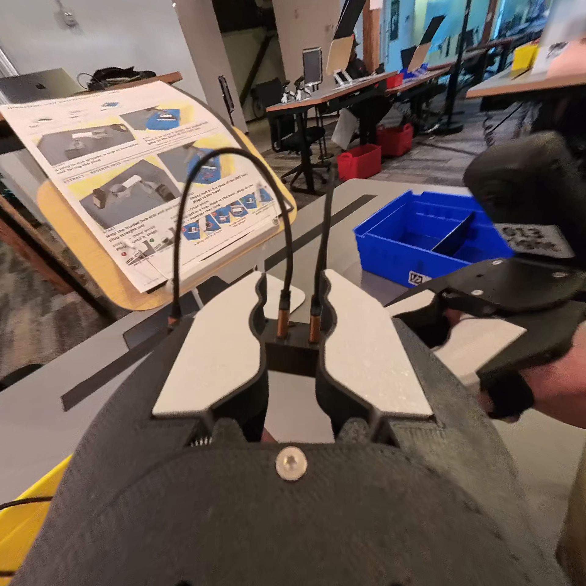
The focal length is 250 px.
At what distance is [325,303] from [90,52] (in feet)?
16.144

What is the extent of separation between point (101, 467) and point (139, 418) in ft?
0.036

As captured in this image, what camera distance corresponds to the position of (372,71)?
368.4 cm

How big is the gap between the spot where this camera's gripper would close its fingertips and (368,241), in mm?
376

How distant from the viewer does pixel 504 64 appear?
436.4 centimetres

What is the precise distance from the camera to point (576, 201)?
0.132 m

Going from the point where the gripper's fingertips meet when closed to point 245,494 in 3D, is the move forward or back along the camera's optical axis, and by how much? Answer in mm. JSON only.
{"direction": "back", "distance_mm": 98}

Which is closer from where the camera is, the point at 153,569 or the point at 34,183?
the point at 153,569

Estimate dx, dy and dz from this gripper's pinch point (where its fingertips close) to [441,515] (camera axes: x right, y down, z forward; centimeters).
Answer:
(2.5, 4.9, -10.0)

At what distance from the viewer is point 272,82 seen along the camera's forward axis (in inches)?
99.23

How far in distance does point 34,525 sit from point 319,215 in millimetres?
818

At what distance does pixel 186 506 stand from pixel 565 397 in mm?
214

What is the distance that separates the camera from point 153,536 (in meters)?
0.040

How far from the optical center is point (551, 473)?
0.827 feet

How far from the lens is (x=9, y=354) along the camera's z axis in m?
1.755

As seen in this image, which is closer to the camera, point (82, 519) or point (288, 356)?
point (82, 519)

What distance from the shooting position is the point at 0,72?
263.9 centimetres

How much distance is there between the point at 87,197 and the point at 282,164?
4.218 m

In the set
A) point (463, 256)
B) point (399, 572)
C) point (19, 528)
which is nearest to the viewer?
point (399, 572)

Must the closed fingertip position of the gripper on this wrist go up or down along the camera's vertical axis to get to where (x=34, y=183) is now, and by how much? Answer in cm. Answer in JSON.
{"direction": "up", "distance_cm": 122.8}

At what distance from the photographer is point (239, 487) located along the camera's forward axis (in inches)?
1.80

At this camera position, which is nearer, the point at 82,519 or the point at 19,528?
the point at 82,519

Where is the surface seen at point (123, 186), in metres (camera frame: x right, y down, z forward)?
(-0.255, -0.160, 0.369)

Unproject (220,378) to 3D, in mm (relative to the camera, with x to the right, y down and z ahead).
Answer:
(-21, 24, 70)

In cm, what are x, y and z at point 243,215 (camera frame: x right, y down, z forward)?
(-8.5, -13.2, 42.0)

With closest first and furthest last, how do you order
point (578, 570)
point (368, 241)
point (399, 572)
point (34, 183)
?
point (399, 572) < point (578, 570) < point (368, 241) < point (34, 183)

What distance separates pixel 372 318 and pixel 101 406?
1.745 feet
